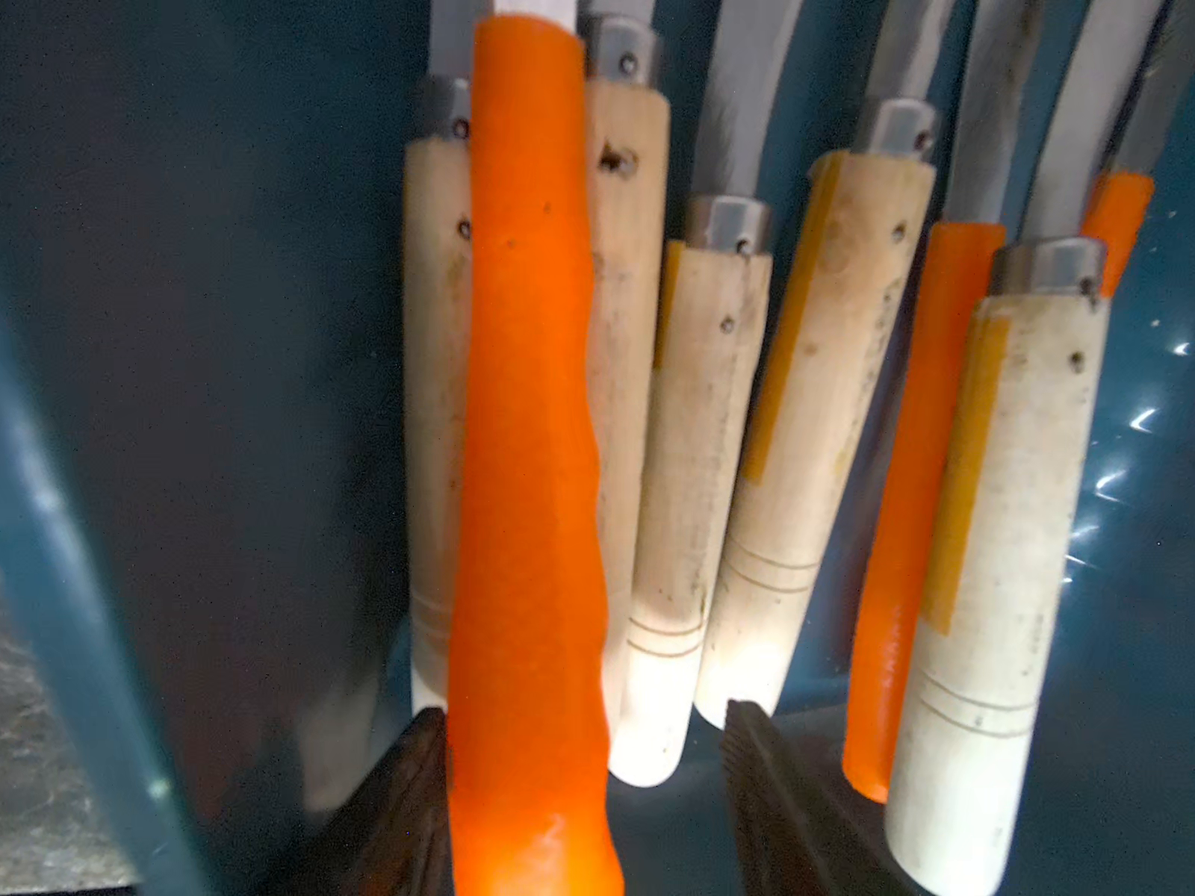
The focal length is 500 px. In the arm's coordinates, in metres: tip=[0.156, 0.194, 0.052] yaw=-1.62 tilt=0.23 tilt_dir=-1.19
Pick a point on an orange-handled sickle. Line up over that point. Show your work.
Orange-handled sickle: pixel (535, 467)
Spot straight below the gripper: (592, 732)
Gap right in the picture ≈ -0.009 m
Gap up in the picture ≈ 0.053 m
Picture right, in the arm's axes = (cos(yaw), sin(yaw)) = (cos(-1.62), sin(-1.62)) = (-0.049, -0.999)
Picture up, in the arm's axes = (-sin(yaw), cos(yaw)) = (0.999, -0.049)
Move = gap right · picture right + gap up · picture up = -0.009 · (-0.049, -0.999) + 0.053 · (0.999, -0.049) = (0.053, 0.006) m
Target = tip + move = (0.156, 0.194) + (0.053, 0.006) = (0.209, 0.200) m
Distance to move = √(0.053² + 0.006²) = 0.053 m
Lined up before moving (within 0.02 m)? 0.053 ≥ 0.02, so no
